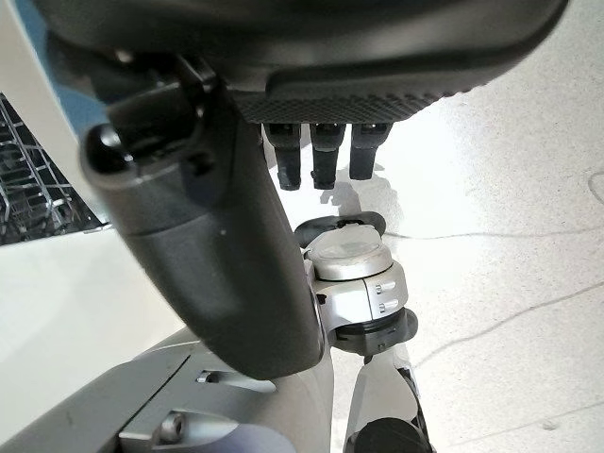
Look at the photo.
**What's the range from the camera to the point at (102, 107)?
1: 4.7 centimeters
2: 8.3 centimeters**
1

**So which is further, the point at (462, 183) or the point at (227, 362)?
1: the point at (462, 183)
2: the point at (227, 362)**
1

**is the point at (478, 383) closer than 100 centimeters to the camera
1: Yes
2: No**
1

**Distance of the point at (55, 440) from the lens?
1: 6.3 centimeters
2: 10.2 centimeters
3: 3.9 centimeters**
1

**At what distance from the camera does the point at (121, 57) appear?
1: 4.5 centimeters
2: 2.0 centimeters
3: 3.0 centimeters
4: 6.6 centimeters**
1

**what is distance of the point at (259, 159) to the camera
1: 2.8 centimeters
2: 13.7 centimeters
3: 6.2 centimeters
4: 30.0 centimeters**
3

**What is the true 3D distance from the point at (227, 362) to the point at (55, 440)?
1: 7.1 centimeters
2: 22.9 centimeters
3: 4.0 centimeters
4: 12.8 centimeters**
3

